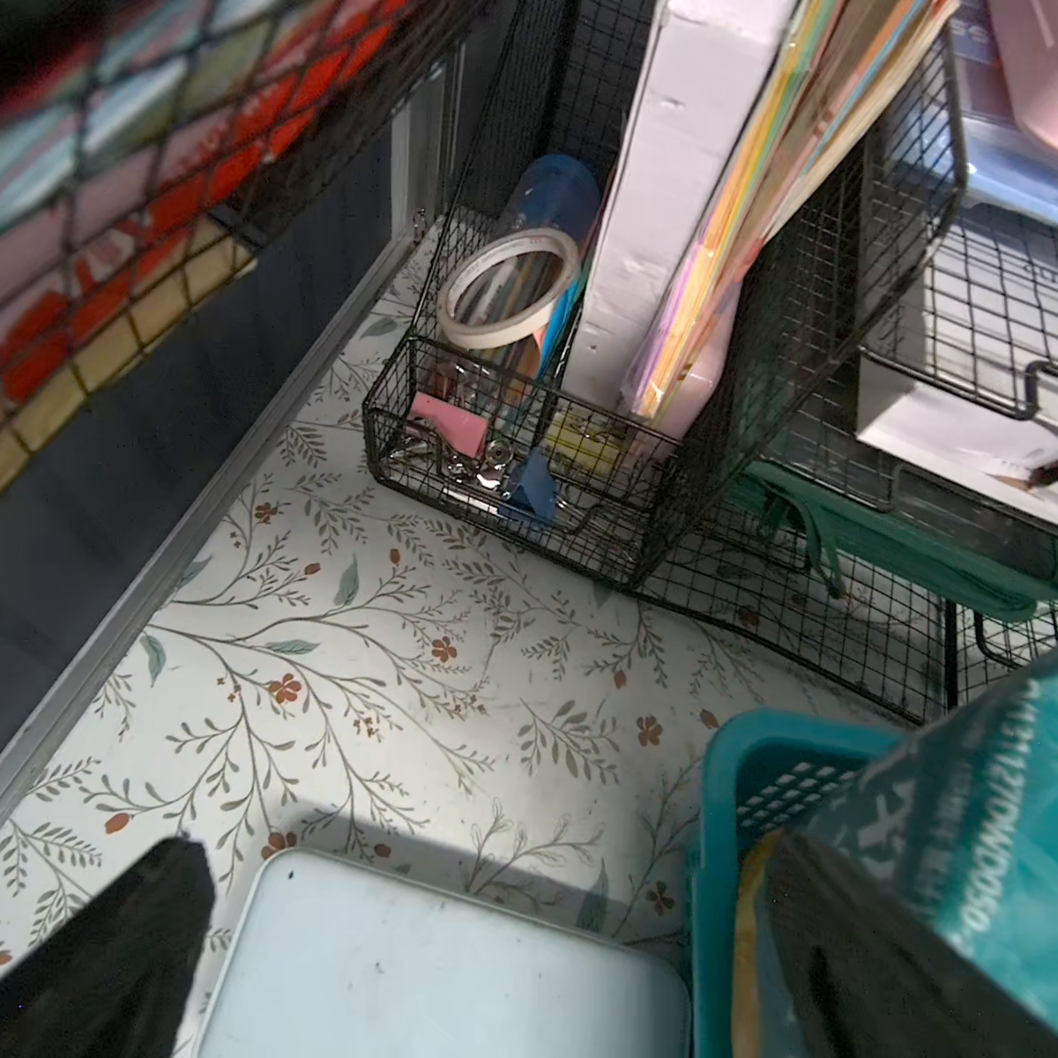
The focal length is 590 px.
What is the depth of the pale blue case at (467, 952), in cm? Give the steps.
Actual span ≈ 19.3 cm
Edges: (225, 952), (647, 952)
Apparent span = 647 − 225 = 422 px
Distance from the camera = focal length × actual span / apparent span = 590 × 19.3 / 422 = 27.0 cm
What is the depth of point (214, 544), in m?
0.365
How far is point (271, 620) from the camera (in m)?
0.348
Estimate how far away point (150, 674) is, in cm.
32.5
